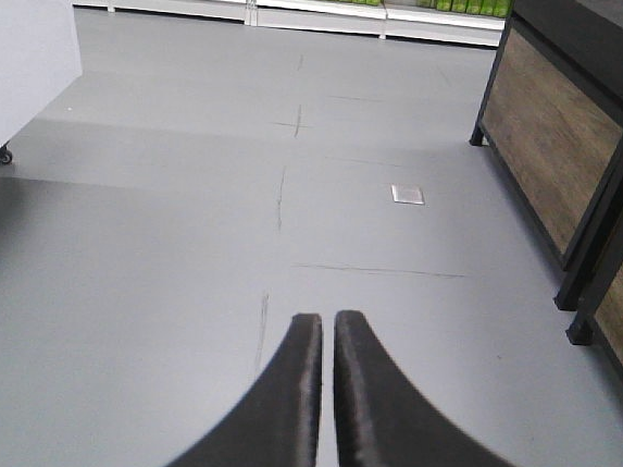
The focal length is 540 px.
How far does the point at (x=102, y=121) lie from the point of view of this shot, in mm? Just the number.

2298

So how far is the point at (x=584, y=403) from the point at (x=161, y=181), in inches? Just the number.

58.3

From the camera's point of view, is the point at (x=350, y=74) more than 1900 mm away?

yes

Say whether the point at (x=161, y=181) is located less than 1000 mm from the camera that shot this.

no

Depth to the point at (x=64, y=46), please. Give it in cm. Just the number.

167.3

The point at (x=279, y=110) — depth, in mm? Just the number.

2561

